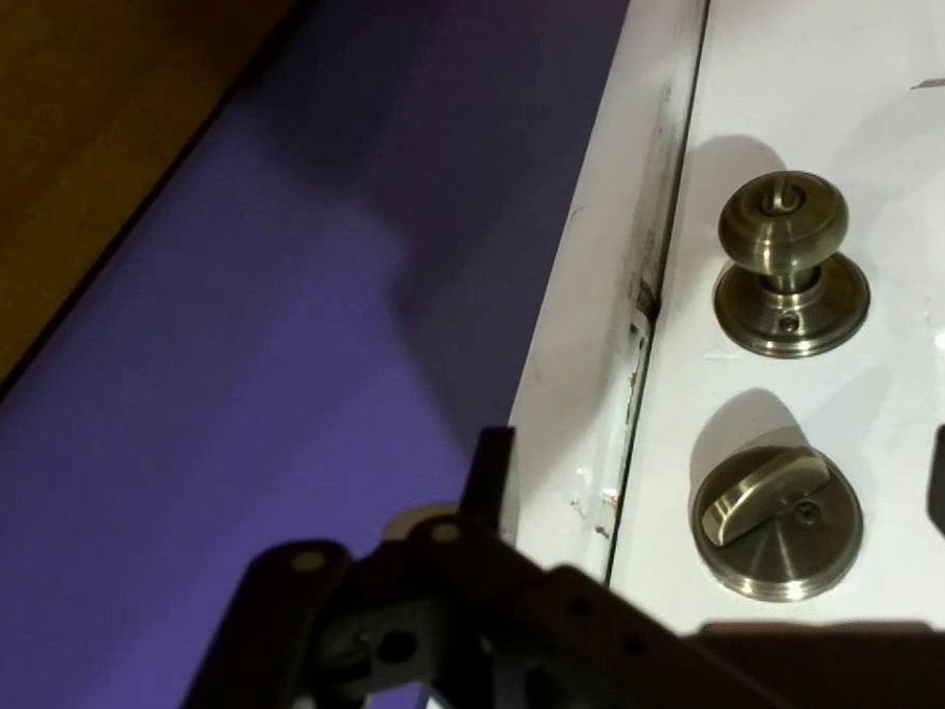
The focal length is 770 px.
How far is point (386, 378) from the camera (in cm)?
38.2
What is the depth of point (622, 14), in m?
0.546
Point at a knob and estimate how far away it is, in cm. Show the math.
Location: (791, 291)
Endpoints: (792, 171), (792, 357)
Span in pixels = 357 - 171 = 186 px
Physical span ≈ 7.8 cm
Depth = focal length * physical span / span in pixels = 770 * 7.8 / 186 = 32.3 cm
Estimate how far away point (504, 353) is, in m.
0.374
